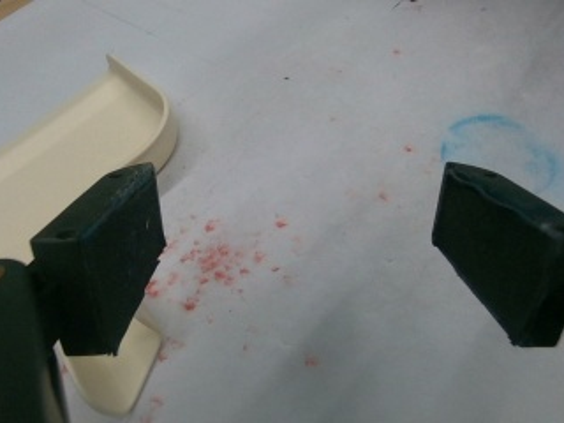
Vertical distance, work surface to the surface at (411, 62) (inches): 0.0
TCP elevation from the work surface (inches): 2.1
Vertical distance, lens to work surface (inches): 5.6
